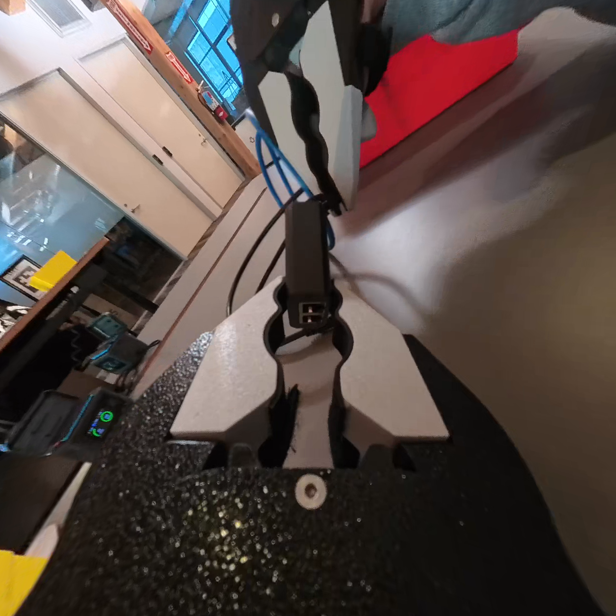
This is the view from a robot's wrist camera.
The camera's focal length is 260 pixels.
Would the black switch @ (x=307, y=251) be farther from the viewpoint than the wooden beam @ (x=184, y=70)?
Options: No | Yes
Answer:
No
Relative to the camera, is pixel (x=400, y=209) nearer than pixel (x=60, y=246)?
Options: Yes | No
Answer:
Yes
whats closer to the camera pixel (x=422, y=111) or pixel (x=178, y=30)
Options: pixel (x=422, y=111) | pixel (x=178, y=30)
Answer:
pixel (x=422, y=111)
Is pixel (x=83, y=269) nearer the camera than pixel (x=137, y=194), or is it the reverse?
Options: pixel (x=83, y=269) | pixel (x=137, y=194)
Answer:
pixel (x=83, y=269)
